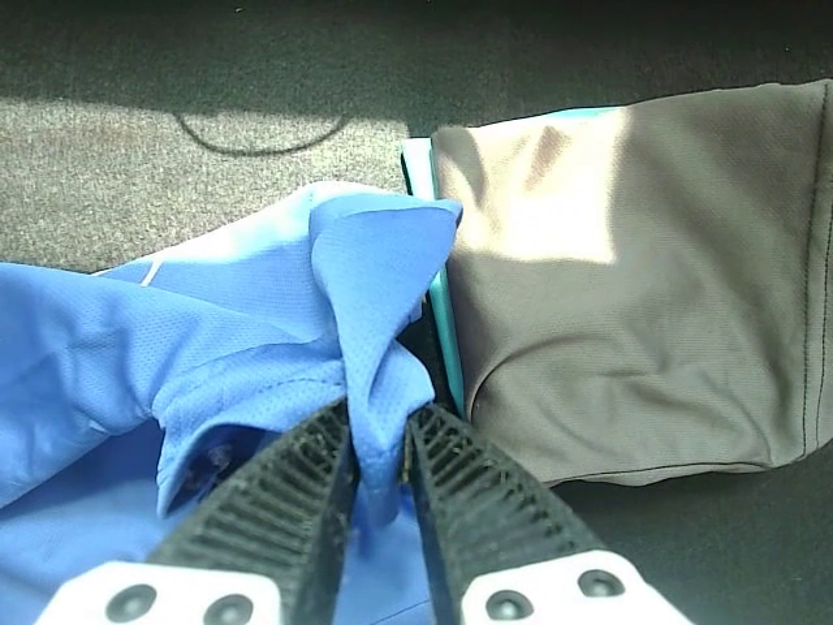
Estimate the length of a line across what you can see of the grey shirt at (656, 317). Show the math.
Real size ≈ 15.1 cm
Endpoints: (631, 104), (675, 475)
Size in pixels = √((675 - 631)² + (475 - 104)²) = 374 px
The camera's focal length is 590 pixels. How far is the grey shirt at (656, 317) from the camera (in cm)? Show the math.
Depth = focal length · real size / size in pixels = 590 · 15.1 / 374 = 23.8 cm
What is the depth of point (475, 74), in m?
0.289
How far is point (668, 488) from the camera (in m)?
0.274
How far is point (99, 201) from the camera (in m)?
0.273
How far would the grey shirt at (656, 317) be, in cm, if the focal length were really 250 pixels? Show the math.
Depth = focal length · real size / size in pixels = 250 · 15.1 / 374 = 10.1 cm
